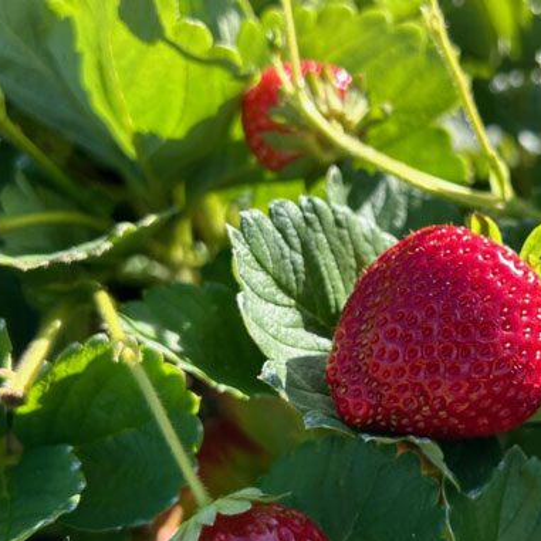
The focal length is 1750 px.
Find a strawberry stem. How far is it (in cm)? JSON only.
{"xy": [148, 395], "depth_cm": 28.9}
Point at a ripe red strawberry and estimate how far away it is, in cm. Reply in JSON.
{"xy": [442, 340], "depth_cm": 29.0}
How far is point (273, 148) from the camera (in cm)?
33.1
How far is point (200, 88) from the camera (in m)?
0.329
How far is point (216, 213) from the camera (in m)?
0.363
